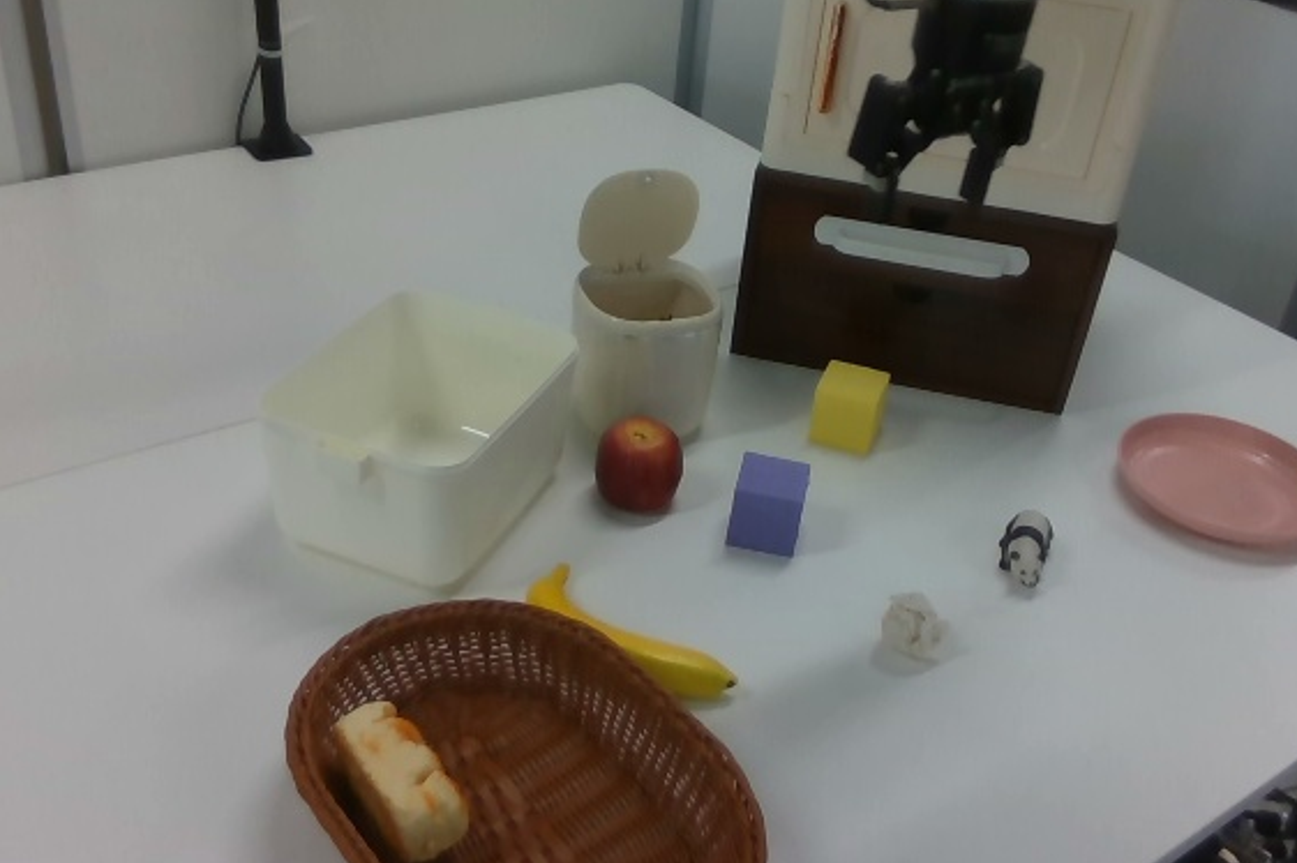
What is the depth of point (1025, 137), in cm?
101.8
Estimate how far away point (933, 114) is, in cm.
95.6
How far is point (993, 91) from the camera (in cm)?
97.4
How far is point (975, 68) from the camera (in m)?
0.92
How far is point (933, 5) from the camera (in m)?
0.92
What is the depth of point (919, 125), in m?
0.97
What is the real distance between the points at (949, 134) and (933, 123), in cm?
2.7
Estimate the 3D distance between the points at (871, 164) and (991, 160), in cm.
12.0
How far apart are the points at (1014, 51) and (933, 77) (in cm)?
5.4
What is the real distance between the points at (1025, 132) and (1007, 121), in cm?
2.0
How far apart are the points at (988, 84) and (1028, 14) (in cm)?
6.4
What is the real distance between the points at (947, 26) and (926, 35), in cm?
1.9
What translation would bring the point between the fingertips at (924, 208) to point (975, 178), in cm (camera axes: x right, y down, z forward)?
3.9, -2.4, 1.1
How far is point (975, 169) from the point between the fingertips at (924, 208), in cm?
5.0
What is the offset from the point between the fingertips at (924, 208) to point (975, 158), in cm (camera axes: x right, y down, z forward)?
3.8, -3.8, 0.6
